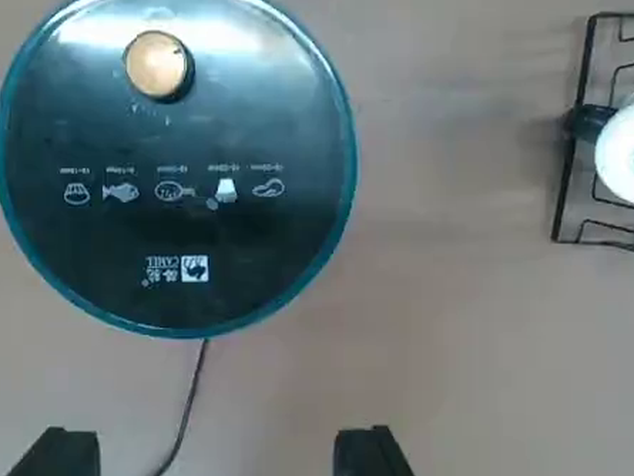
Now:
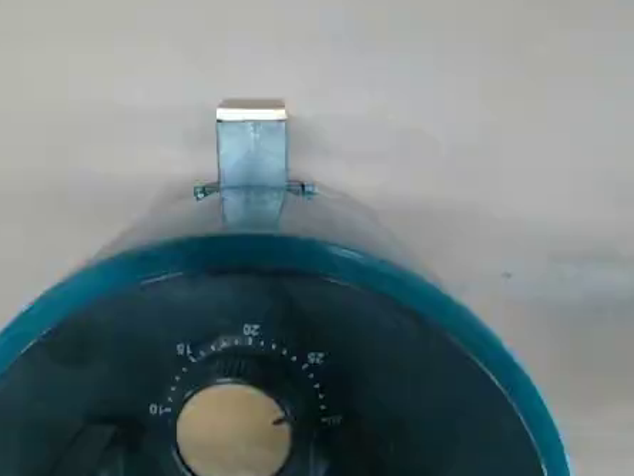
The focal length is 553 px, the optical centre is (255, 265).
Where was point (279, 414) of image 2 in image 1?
[178, 46]
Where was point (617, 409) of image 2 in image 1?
[481, 200]
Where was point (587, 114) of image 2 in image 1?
out of view
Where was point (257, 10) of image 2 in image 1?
out of view
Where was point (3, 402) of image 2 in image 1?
[31, 77]
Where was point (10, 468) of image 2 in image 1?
[37, 118]
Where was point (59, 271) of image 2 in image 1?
hidden
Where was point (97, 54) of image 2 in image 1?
out of view
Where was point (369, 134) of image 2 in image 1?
out of view
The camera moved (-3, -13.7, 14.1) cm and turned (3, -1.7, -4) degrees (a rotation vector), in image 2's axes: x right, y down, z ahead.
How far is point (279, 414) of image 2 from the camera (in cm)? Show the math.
Match in image 1: (178, 46)
Lens distortion: small
Without the rotation = (178, 46) rotated by (-3, 1.7, 4) degrees = (210, 75)
Disparity in y = 75 − 414 = -339 px
Pixels from centre = 75 − 265 = -190 px
Depth = (focal length × move down − pixels from centre × move ahead) / disparity = (553 × (-13.7) − (-190) × 14.1) / (-339) = (-7576.1 − (-2679)) / (-339) = -4897.1 / (-339) = 14.4 cm
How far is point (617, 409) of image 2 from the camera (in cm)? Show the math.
Match in image 1: (481, 200)
Lens distortion: small
Without the rotation = (481, 200) rotated by (-3, 1.7, 4) degrees = (502, 245)
Disparity in y = 245 − 409 = -164 px
Pixels from centre = 245 − 265 = -20 px
Depth = (focal length × move down − pixels from centre × move ahead) / disparity = (553 × (-13.7) − (-20) × 14.1) / (-164) = (-7576.1 − (-282)) / (-164) = -7294.1 / (-164) = 44.5 cm
